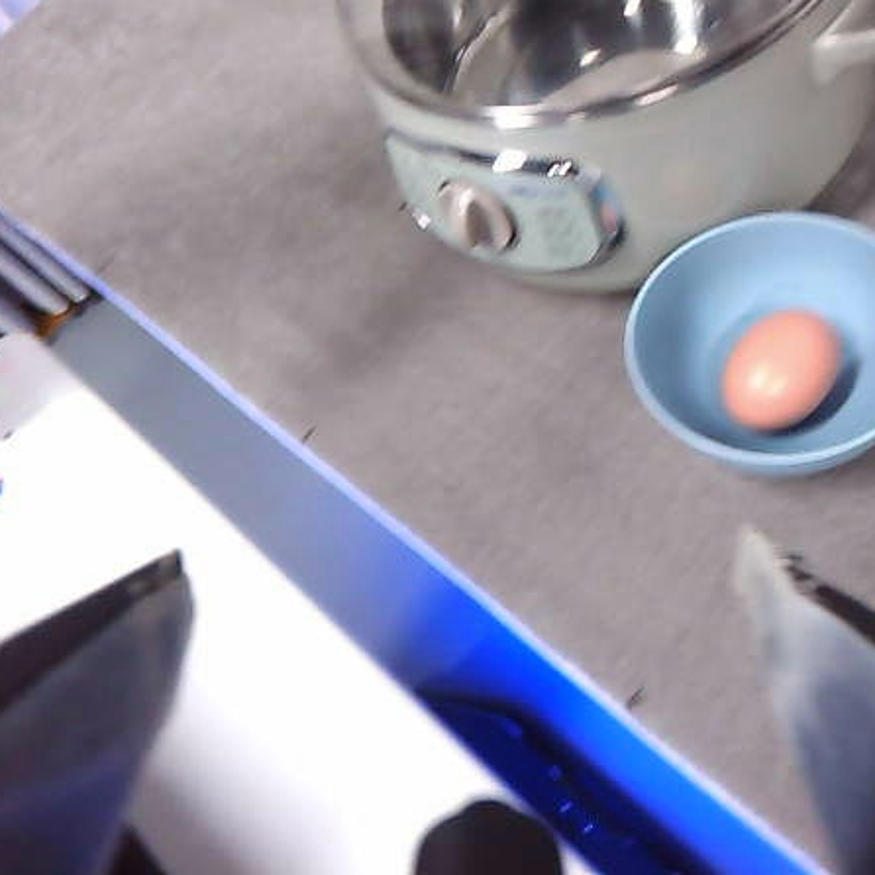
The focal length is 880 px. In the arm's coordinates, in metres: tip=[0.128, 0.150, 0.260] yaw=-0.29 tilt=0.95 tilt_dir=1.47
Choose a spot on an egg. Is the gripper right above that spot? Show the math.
Egg: pixel (783, 367)
Going straight down, the gripper lands at: (640, 807)
Error right in the picture ≈ 0.079 m
Error up in the picture ≈ 0.159 m
Picture right, in the arm's axes = (cos(yaw), sin(yaw)) = (cos(-0.29), sin(-0.29)) = (0.958, -0.286)
Picture up, in the arm's axes = (-sin(yaw), cos(yaw)) = (0.286, 0.958)
Move = error right · picture right + error up · picture up = 0.079 · (0.958, -0.286) + 0.159 · (0.286, 0.958) = (0.121, 0.130) m
Target = tip + move = (0.128, 0.150) + (0.121, 0.130) = (0.249, 0.280) m
Distance to move = √(0.121² + 0.130²) = 0.178 m
Lined up (within 0.02 m)? 0.178 ≥ 0.02, so no
